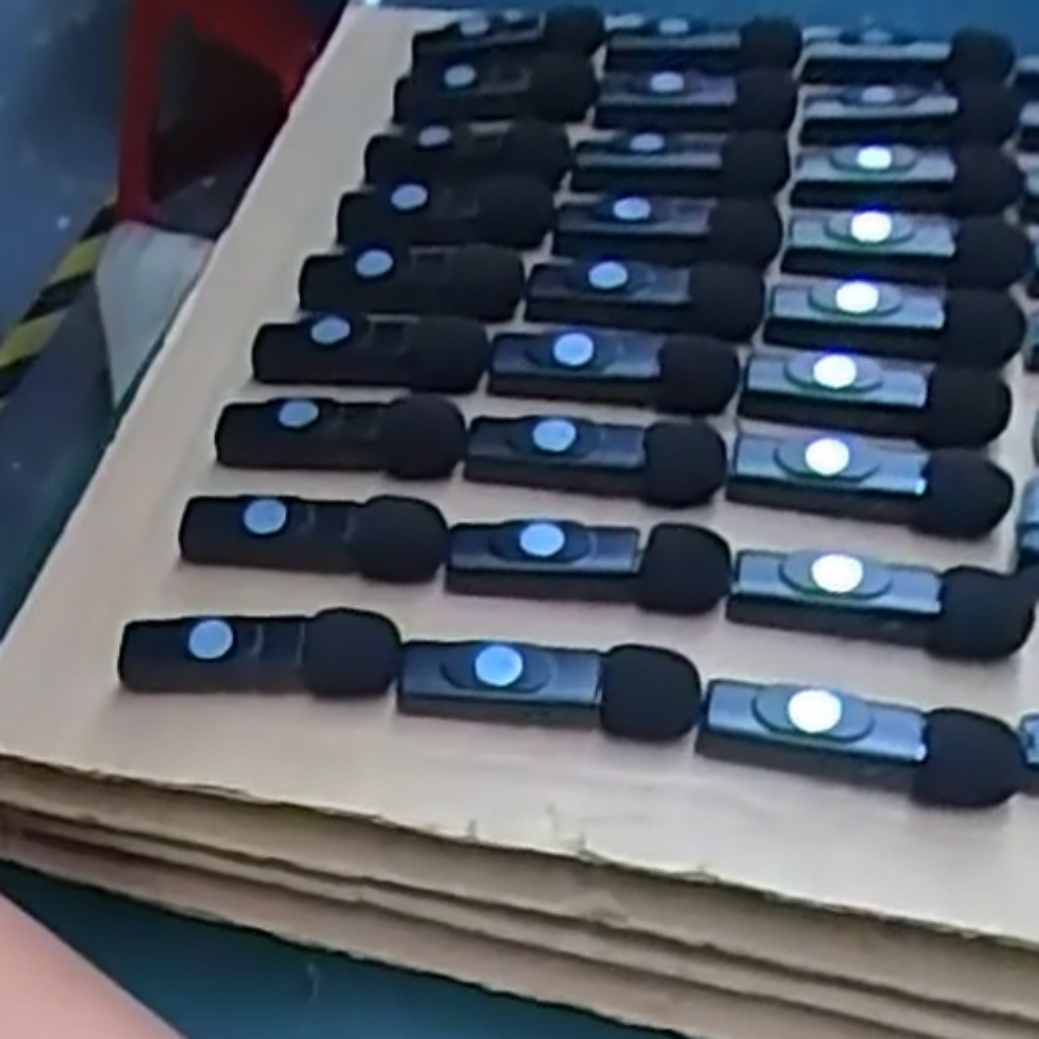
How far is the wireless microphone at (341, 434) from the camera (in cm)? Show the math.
Edge pixels: (214, 439), (466, 439)
Real span across the line of sight ≈ 6.5 cm
Span in the image = 466 - 214 = 252 px
Focal length ≈ 1480 px
Distance from the camera = focal length * real span / span in the image = 1480 * 6.5 / 252 = 38.2 cm
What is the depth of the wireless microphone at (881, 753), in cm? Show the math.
Edge pixels: (700, 717), (1025, 771)
Real span across the line of sight ≈ 6.9 cm
Span in the image = sqrt((1025 - 700)^2 + (771 - 717)^2) = 329 px
Distance from the camera = focal length * real span / span in the image = 1480 * 6.9 / 329 = 31.0 cm
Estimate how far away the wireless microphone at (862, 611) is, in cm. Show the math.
Edge pixels: (730, 583), (1033, 622)
Real span across the line of sight ≈ 6.9 cm
Span in the image = sqrt((1033 - 730)^2 + (622 - 583)^2) = 305 px
Distance from the camera = focal length * real span / span in the image = 1480 * 6.9 / 305 = 33.5 cm
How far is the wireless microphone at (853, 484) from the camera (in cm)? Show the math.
Edge pixels: (730, 464), (1012, 500)
Real span across the line of sight ≈ 6.8 cm
Span in the image = sqrt((1012 - 730)^2 + (500 - 464)^2) = 284 px
Distance from the camera = focal length * real span / span in the image = 1480 * 6.8 / 284 = 35.4 cm
